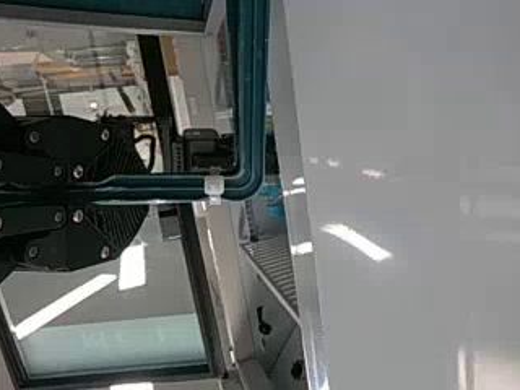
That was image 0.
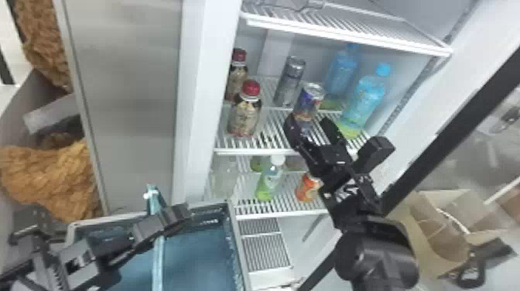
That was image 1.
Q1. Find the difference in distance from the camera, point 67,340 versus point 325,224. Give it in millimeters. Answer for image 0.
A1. about 701mm

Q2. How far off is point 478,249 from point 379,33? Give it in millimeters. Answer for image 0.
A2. about 197mm

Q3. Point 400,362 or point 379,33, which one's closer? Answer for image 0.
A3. point 379,33

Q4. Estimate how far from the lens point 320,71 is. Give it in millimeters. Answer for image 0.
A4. about 231mm

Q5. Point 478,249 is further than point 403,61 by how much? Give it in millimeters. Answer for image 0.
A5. about 51mm

